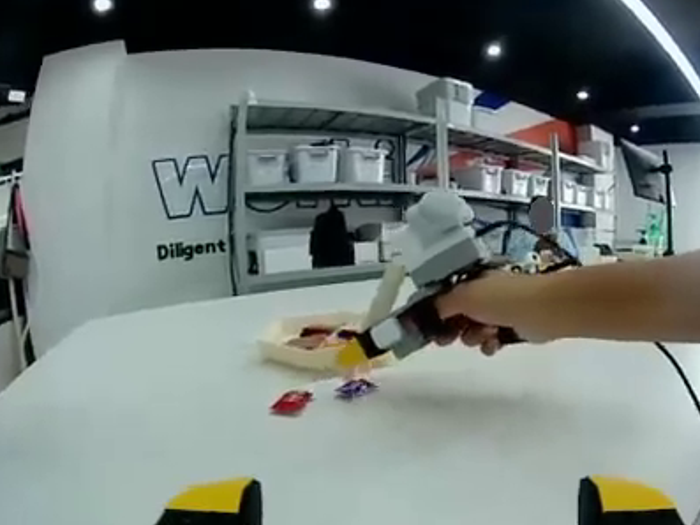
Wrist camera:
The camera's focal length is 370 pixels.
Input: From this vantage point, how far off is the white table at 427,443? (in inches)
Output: 10.5
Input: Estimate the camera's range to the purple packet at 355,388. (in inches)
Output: 15.0
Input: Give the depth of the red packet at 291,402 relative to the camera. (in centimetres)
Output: 34.6
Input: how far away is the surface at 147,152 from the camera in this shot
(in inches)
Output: 94.1
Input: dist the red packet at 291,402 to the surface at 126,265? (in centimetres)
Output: 254.6
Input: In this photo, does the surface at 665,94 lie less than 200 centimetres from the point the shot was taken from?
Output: no
